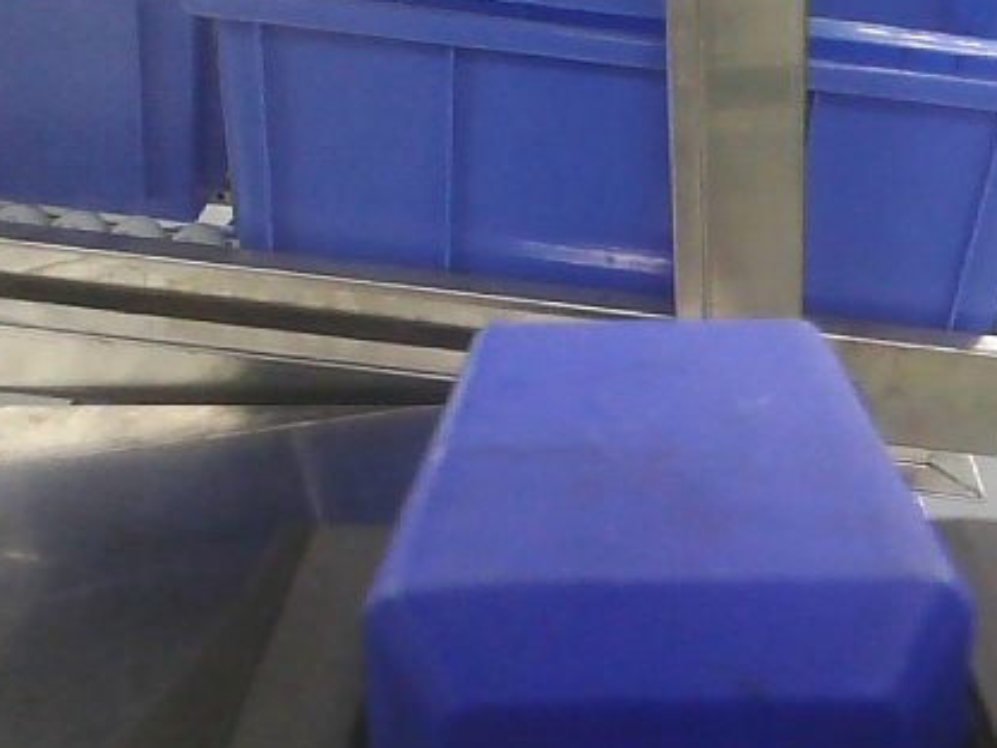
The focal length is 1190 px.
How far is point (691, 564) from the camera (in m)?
0.089
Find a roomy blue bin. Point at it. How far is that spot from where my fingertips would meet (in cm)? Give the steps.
Where the fingertips would meet: at (651, 576), depth ≈ 12.0 cm
Roomy blue bin: at (669, 605), depth ≈ 8.6 cm
Ahead = object depth − fingertip depth = 8.6 − 12.0 = -3.4 cm
Right of the fingertips ≈ 0.1 cm
Down from the fingertips ≈ -0.7 cm
Total distance = √(ahead² + right² + down²) = √((-3.4)² + 0.1² + (-0.7)²) = 3.5 cm
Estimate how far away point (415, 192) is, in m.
0.657
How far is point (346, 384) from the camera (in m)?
0.635
